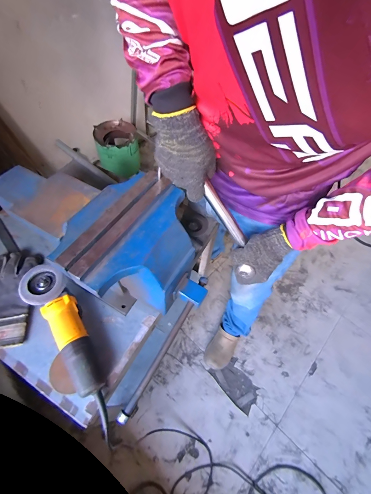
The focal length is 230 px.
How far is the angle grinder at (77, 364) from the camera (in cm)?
49.4
